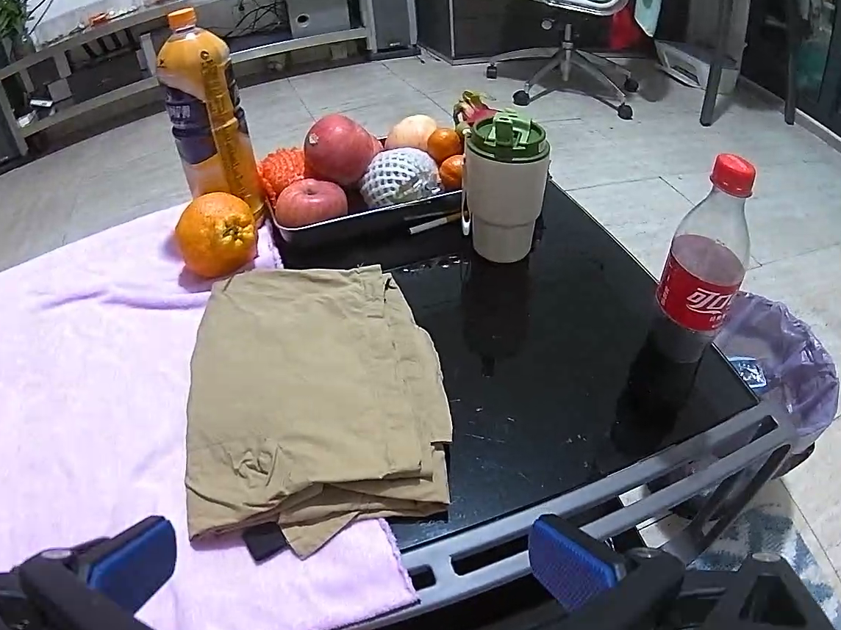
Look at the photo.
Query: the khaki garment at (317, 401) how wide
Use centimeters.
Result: 22.0
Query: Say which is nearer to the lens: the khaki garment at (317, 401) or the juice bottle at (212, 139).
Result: khaki garment
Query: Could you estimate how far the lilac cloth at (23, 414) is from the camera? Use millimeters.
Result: 517
